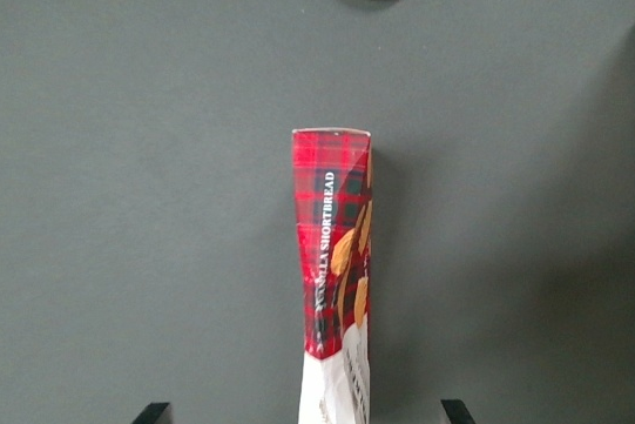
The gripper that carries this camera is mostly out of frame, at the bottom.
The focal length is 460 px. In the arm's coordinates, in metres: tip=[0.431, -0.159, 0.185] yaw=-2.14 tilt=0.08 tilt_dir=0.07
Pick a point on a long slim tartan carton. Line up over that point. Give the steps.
Long slim tartan carton: at (336, 302)
Spot straight below the gripper: (319, 344)
Offset right in the picture ≈ 0.008 m
Offset up in the picture ≈ 0.022 m
Picture right, in the arm's axes = (cos(yaw), sin(yaw)) = (cos(-2.14), sin(-2.14)) = (-0.539, -0.842)
Picture up, in the arm's axes = (-sin(yaw), cos(yaw)) = (0.842, -0.539)
Move = offset right × picture right + offset up × picture up = 0.008 × (-0.539, -0.842) + 0.022 × (0.842, -0.539) = (0.014, -0.019) m
Target = tip + move = (0.431, -0.159) + (0.014, -0.019) = (0.445, -0.178) m
Length of the move = √(0.014² + (-0.019)²) = 0.024 m
Lined up before moving (within 0.02 m)? 0.024 ≥ 0.02, so no
